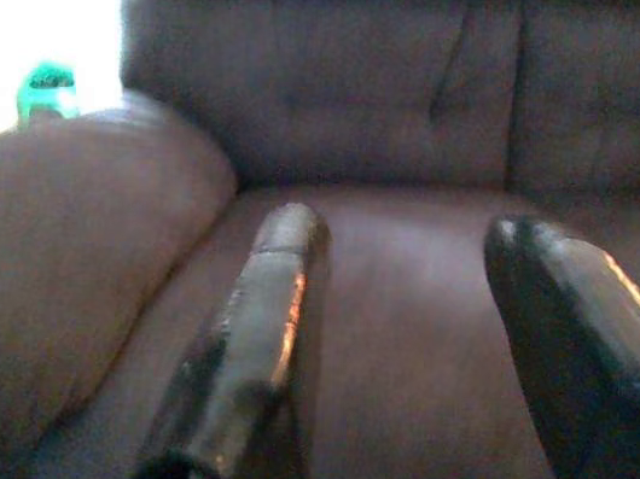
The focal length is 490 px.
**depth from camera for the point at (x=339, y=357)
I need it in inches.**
That's 15.5 in.

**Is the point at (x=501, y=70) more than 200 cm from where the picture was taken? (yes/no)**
no

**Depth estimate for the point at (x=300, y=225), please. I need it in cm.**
Roughly 8.7 cm from the viewpoint.

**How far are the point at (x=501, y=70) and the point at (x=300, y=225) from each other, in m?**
They're about 0.788 m apart.

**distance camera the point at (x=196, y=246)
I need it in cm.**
The point at (x=196, y=246) sits about 55.0 cm away.

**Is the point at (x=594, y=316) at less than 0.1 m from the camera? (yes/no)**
yes

